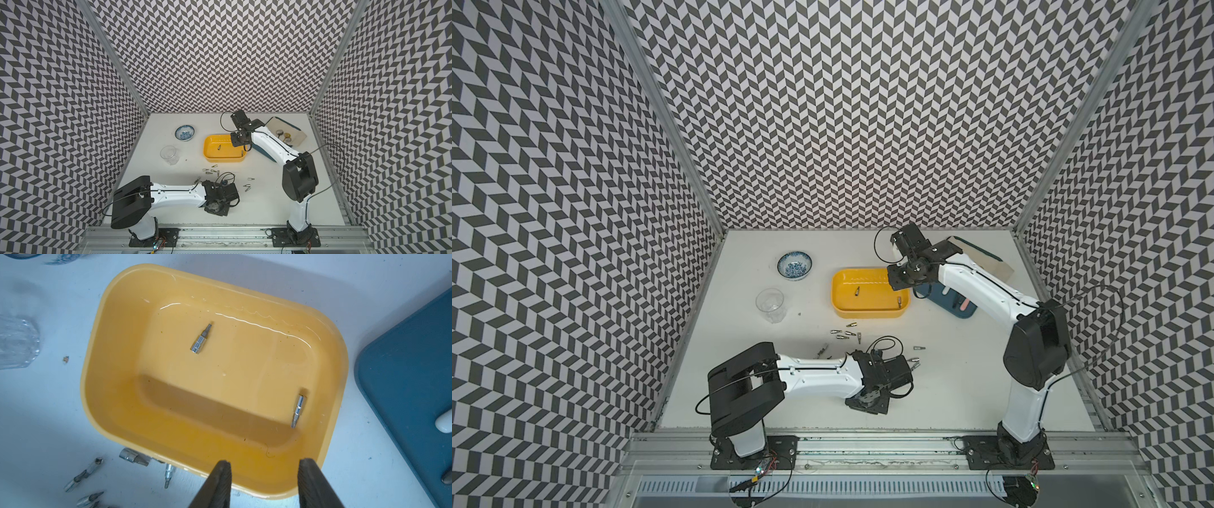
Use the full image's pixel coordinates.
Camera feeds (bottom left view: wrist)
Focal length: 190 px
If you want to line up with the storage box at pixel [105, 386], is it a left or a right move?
left
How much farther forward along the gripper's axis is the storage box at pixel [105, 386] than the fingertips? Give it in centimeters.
12.1 centimeters
